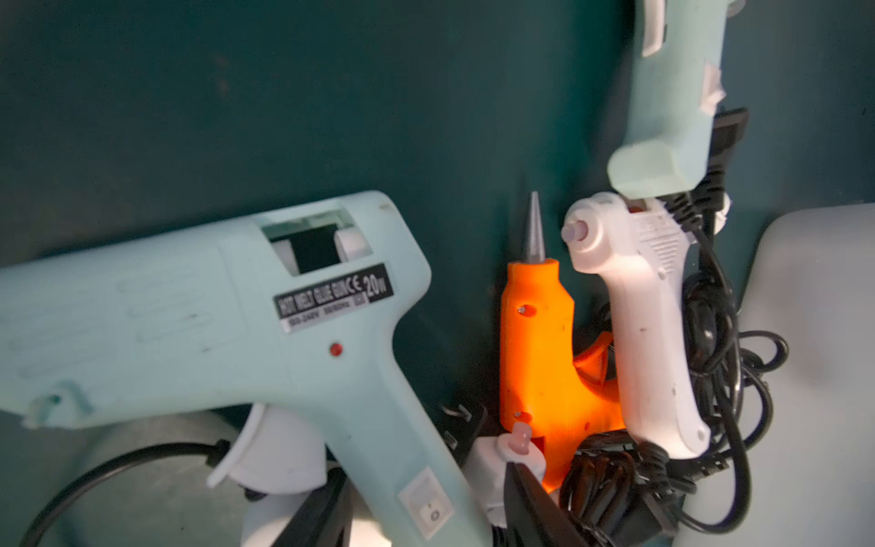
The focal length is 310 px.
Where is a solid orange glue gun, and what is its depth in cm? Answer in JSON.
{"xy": [557, 394], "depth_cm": 12.4}
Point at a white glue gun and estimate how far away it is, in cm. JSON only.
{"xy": [624, 245], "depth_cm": 11.7}
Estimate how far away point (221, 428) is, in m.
0.095
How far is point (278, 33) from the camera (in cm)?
7.8
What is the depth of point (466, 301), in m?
0.124
